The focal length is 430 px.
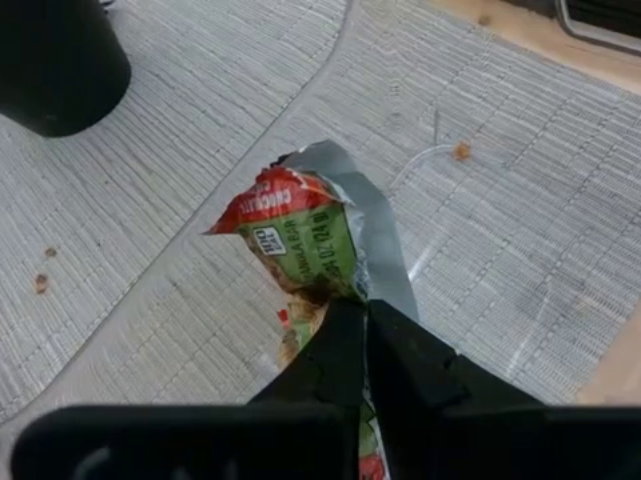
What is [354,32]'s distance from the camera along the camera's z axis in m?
0.308

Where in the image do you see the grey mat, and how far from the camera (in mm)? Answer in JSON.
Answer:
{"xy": [533, 228], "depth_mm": 206}

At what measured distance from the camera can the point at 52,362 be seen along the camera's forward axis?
23.2 centimetres

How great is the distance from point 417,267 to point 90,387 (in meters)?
0.177

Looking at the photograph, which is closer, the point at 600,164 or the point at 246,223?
the point at 246,223

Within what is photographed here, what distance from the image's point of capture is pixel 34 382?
228mm

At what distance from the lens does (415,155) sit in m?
0.244

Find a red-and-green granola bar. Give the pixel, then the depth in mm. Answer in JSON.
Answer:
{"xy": [313, 240], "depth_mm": 96}

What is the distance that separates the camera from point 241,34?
33.7cm

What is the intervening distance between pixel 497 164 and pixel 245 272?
147 mm

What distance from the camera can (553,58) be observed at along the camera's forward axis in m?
0.254

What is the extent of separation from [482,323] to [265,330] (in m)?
0.102

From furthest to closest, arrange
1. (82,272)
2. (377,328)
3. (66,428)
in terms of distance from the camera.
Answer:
(82,272), (377,328), (66,428)

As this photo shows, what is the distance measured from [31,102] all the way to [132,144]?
0.063 meters

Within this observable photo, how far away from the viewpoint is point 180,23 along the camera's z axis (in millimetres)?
363

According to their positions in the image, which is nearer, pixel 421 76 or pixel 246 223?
pixel 246 223

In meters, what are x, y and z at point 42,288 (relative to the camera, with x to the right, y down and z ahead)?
(-0.168, 0.029, 0.259)

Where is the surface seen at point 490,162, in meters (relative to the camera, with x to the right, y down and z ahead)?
(0.091, -0.042, 0.231)

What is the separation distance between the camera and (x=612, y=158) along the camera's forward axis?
0.215 meters
